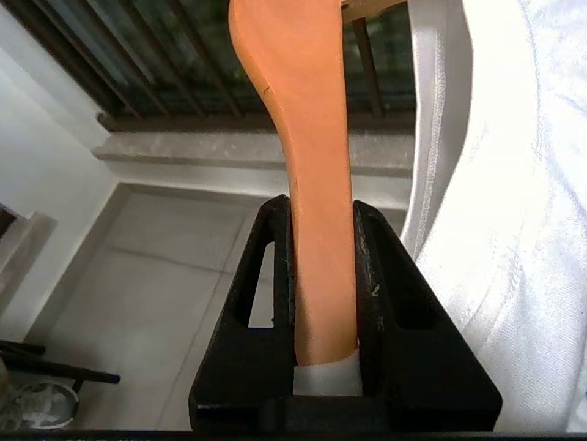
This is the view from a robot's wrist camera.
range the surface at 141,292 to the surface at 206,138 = 56.2 cm.
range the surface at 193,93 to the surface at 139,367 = 80.9 cm.
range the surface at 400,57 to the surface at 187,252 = 89.7 cm.
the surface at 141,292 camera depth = 131.5 cm.
